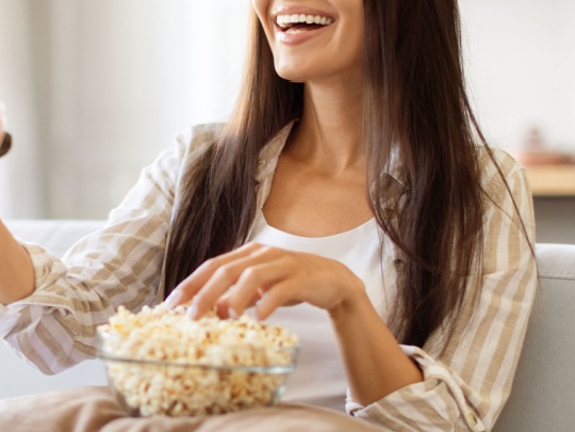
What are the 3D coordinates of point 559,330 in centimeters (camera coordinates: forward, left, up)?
(157, -33, -14)

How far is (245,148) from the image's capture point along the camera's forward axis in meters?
1.70

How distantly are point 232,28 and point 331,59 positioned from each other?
2.74m

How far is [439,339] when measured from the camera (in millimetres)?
1452

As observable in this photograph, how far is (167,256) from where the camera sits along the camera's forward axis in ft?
5.34

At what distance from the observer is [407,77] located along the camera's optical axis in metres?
1.62

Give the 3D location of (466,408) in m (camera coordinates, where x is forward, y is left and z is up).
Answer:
(1.36, -0.19, -0.21)

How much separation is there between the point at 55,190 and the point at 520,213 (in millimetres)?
3189

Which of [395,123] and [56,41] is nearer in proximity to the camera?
[395,123]

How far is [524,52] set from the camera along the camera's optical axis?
3.97m

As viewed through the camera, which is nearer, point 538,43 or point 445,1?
point 445,1

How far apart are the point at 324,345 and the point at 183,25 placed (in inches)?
120

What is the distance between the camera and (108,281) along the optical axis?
62.5 inches

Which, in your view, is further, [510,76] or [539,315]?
[510,76]

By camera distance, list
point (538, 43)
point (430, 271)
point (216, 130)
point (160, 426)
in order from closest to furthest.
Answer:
1. point (160, 426)
2. point (430, 271)
3. point (216, 130)
4. point (538, 43)

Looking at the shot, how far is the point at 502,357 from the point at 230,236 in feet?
1.28

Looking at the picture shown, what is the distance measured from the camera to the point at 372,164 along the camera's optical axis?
5.32ft

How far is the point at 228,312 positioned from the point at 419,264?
37 cm

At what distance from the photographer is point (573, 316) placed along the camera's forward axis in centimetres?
158

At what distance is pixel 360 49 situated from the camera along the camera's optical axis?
1655mm

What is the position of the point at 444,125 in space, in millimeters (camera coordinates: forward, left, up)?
(1613, -198, 115)

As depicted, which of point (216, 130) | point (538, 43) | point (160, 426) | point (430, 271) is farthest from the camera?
point (538, 43)

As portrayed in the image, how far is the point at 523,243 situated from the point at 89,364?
619mm
